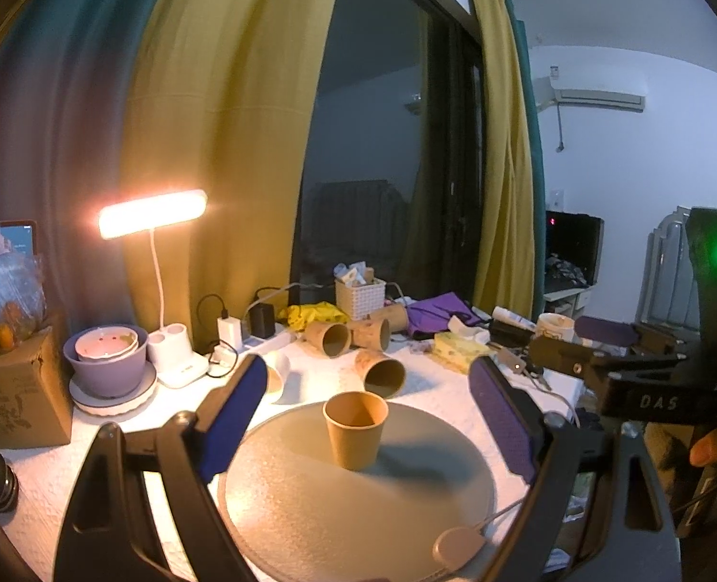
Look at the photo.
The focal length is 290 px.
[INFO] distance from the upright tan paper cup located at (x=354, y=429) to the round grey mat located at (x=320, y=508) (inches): 3.8
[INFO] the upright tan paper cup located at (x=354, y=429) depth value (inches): 10.6
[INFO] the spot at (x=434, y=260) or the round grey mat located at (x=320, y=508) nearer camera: round grey mat located at (x=320, y=508)
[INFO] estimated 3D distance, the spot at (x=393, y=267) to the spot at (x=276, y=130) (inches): 32.0
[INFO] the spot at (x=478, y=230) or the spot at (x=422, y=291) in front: spot at (x=478, y=230)
